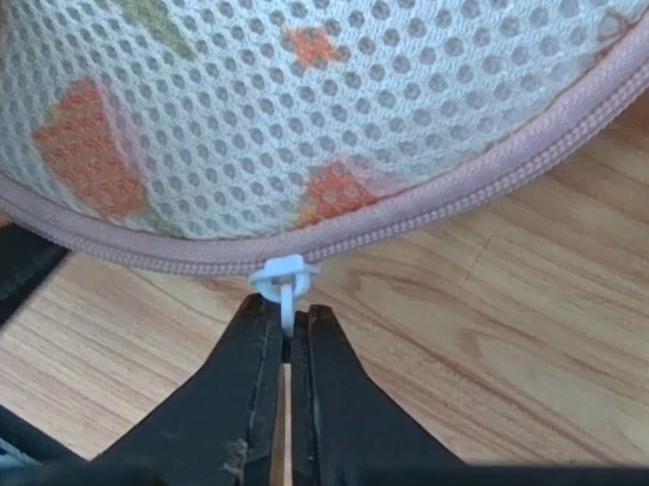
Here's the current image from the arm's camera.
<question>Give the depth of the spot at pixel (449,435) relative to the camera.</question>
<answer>about 17.3 centimetres</answer>
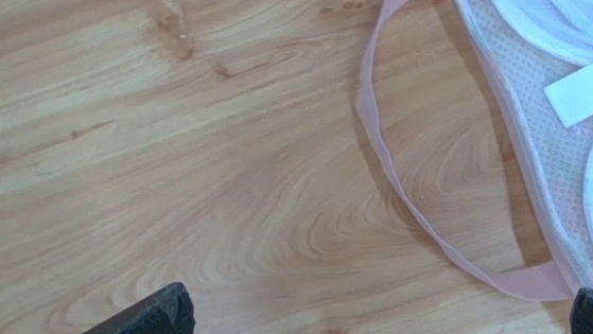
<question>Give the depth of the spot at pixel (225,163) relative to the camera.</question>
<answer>about 34.4 centimetres</answer>
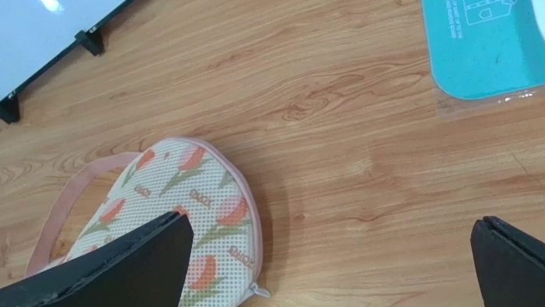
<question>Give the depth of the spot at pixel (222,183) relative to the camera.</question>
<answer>about 40.5 centimetres</answer>
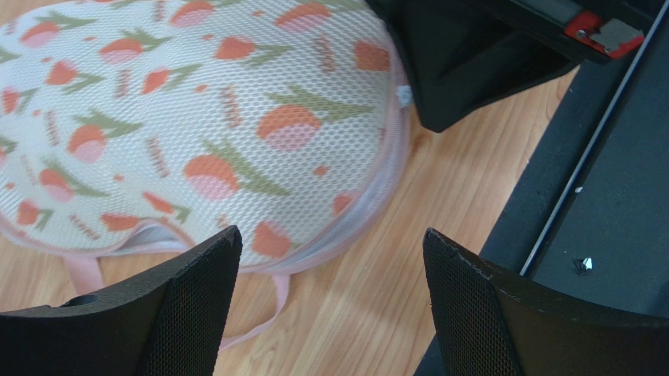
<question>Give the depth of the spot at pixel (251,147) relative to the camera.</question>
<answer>about 17.5 centimetres</answer>
